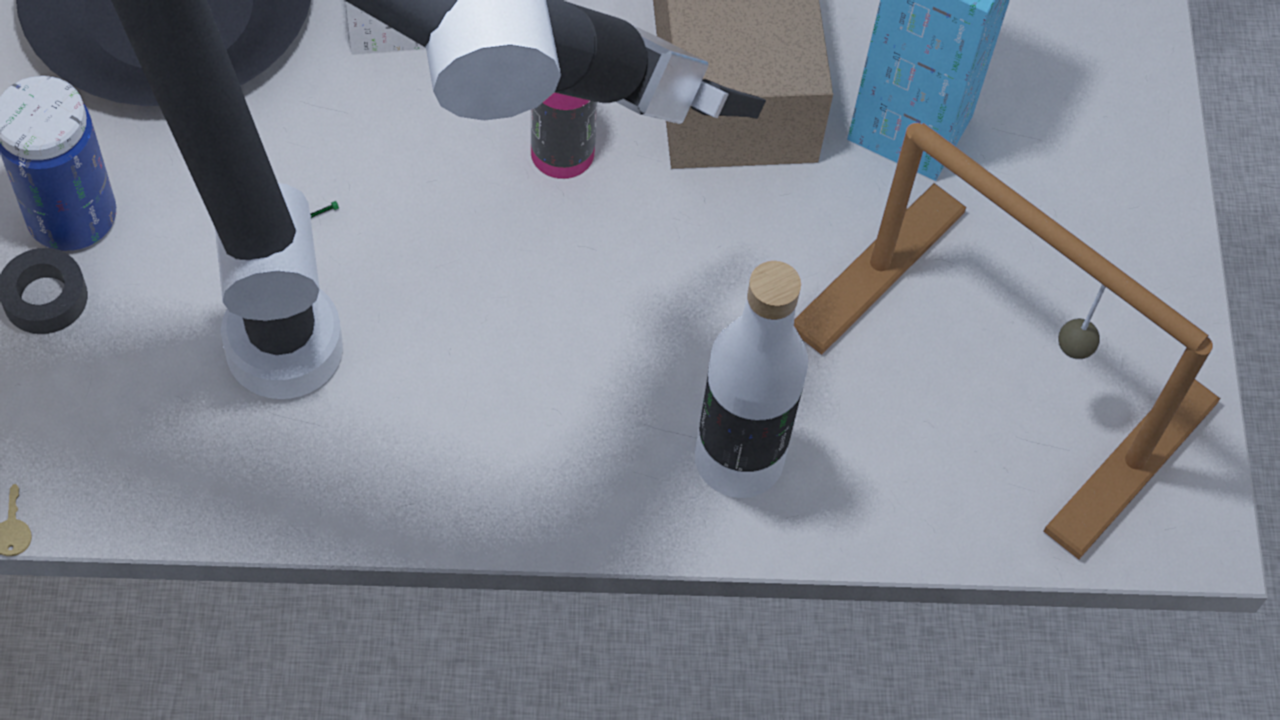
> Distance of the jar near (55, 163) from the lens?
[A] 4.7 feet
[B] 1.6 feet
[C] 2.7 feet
A
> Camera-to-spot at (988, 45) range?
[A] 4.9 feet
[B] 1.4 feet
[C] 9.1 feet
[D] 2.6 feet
A
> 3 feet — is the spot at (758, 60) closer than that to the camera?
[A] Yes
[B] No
B
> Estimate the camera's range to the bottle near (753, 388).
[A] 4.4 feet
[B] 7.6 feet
A
